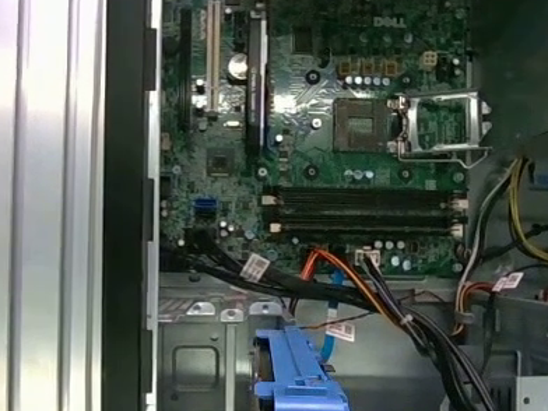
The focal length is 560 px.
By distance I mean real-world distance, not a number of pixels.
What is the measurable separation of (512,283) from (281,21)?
0.265m

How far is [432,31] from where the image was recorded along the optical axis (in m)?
0.462

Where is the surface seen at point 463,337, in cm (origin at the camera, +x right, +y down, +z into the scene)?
(14.7, 10.2, 42.3)

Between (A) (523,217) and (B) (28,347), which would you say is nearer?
(B) (28,347)

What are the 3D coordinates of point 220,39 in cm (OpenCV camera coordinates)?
(-4.2, -12.8, 44.3)

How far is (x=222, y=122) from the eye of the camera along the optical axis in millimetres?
445

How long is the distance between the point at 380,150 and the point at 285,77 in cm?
9.5

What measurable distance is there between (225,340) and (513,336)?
0.216 metres

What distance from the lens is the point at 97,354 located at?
1.426ft

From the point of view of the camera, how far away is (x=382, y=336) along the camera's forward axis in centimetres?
46.0

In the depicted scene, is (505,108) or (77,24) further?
(77,24)

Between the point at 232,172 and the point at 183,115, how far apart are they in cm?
5.9

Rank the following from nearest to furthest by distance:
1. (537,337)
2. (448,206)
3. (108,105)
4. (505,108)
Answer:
(108,105) < (537,337) < (505,108) < (448,206)

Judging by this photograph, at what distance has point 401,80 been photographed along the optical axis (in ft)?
1.499

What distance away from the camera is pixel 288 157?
0.446m

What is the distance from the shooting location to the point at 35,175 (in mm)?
448

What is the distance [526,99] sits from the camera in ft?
1.249

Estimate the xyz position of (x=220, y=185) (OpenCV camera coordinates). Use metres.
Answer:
(-0.042, -0.015, 0.440)

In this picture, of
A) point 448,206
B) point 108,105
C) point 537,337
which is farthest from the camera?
point 448,206

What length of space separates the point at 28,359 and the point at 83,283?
0.076 m

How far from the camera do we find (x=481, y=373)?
1.234 ft

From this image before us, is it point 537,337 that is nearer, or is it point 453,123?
point 537,337

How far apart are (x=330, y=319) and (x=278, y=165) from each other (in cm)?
13.0
